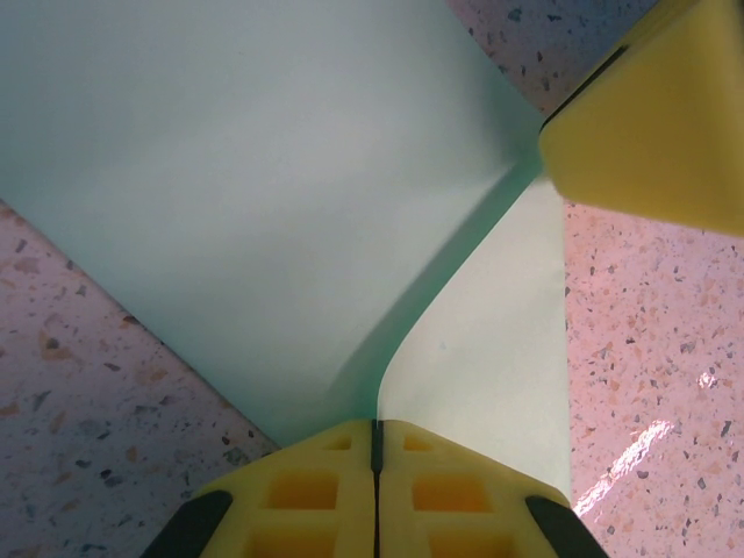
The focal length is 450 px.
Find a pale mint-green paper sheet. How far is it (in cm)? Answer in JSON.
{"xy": [272, 174], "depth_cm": 9.2}
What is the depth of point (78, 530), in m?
0.079
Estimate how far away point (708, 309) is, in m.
0.132
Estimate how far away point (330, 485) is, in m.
0.069
